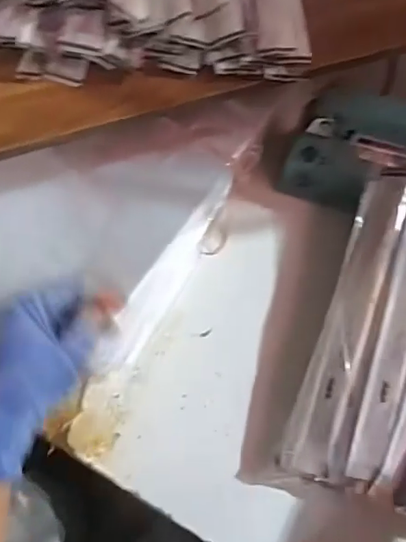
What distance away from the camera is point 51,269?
0.468 m

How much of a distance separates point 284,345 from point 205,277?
0.345ft

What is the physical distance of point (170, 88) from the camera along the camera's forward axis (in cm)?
41.0

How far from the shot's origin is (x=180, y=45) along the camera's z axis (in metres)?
0.399

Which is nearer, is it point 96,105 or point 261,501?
point 96,105

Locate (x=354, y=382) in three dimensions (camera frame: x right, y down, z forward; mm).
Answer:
(126, 92, 424)

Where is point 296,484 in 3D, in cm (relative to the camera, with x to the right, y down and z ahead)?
(8.1, 18.5, 45.0)

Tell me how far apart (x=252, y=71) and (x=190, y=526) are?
0.388 meters

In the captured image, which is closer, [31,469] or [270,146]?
[270,146]

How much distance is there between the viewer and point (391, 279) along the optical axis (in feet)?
1.435

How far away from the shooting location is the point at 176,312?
505 millimetres

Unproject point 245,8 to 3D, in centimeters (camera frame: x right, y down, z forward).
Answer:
(3.4, -21.0, 39.2)

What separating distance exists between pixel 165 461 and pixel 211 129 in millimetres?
322

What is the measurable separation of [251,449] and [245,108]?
0.328 m

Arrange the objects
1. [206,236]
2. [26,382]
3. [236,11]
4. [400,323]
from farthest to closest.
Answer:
[206,236] → [400,323] → [236,11] → [26,382]

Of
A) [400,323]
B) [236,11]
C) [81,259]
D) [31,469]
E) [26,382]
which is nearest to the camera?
[26,382]

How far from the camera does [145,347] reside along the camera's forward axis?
1.600 ft

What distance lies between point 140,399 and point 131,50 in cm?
30.8

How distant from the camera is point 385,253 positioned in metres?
0.446

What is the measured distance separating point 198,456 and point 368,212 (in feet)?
0.895

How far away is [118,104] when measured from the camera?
1.347 feet

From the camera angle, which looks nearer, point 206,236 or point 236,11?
point 236,11

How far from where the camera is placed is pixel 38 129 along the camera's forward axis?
1.322 feet
